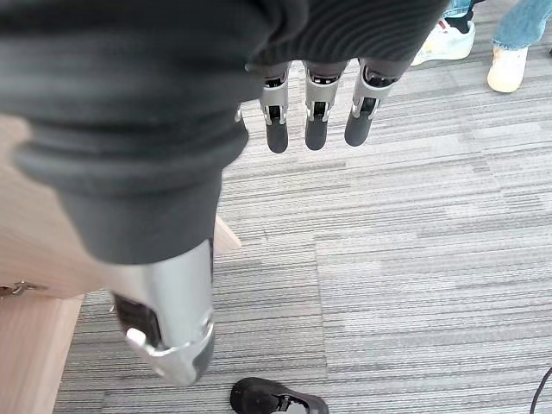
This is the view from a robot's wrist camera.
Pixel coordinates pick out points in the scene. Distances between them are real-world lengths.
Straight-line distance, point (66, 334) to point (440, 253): 74 centimeters.
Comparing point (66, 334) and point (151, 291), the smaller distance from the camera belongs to point (151, 291).
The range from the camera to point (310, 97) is 15 centimeters.
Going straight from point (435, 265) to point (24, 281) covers 70 centimeters.
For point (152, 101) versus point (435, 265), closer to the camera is point (152, 101).
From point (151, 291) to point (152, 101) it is 4 centimeters.
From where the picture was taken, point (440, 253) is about 53 centimeters away.
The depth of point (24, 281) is 42 centimeters.
